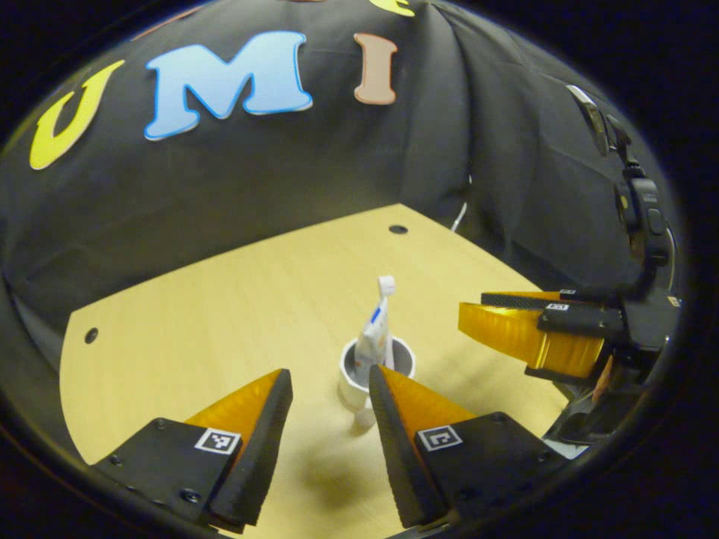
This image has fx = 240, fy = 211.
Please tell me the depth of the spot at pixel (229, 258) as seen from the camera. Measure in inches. approximately 20.6 inches
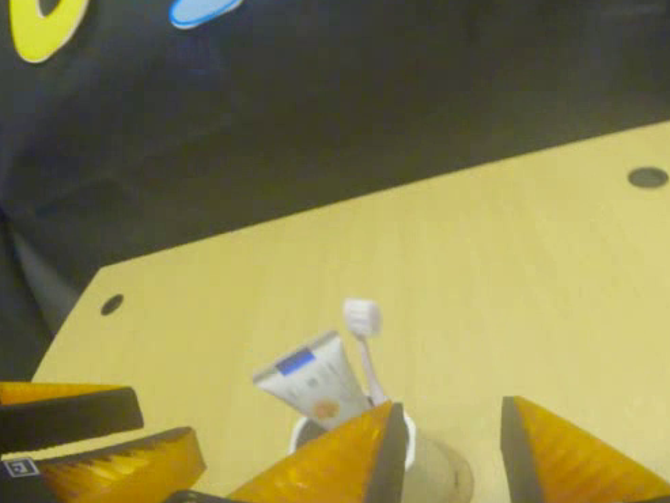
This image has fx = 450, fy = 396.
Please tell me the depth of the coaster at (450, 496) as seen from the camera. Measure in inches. approximately 9.4 inches
